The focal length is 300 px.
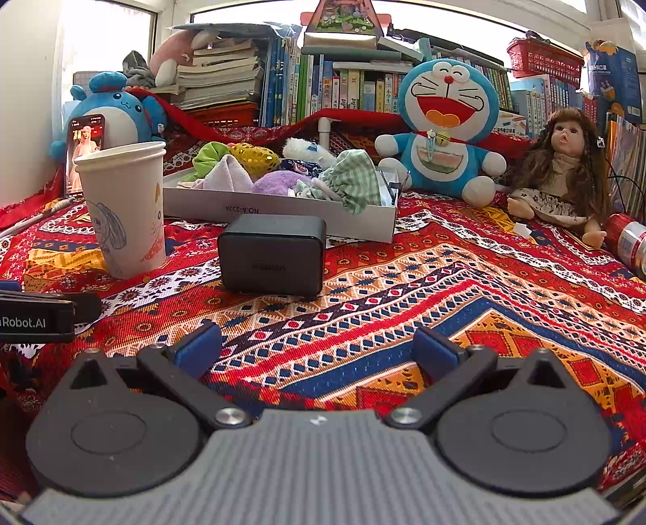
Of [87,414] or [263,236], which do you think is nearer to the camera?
[87,414]

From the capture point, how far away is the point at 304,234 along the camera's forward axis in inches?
7.11

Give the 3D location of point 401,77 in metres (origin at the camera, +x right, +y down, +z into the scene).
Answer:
(0.178, -0.389, 0.553)

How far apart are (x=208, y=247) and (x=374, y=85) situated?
54.2 centimetres

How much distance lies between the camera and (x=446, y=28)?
609 mm

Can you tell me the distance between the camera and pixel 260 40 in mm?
521

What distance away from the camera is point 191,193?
29.6cm

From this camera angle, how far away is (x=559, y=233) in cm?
34.5

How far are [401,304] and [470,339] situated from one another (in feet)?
0.17

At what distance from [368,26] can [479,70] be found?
11.21 inches

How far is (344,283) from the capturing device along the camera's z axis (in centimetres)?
20.6

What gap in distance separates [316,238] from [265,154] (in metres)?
0.23

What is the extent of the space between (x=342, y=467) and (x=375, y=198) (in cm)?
23.3

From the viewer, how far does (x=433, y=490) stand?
0.112 feet

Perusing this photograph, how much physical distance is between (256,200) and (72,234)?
237mm

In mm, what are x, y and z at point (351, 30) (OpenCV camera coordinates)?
(76, -535, 559)

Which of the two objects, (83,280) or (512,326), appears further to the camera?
(83,280)

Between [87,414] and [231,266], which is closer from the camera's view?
[87,414]

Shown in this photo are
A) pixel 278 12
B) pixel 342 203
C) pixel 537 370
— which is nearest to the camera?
pixel 537 370

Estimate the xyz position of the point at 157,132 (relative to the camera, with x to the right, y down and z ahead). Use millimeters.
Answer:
(-354, -272, 551)

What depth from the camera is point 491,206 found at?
1.374ft

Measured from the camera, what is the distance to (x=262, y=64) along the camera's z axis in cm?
53.8

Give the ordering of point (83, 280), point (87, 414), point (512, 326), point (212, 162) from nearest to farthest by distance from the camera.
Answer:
1. point (87, 414)
2. point (512, 326)
3. point (83, 280)
4. point (212, 162)
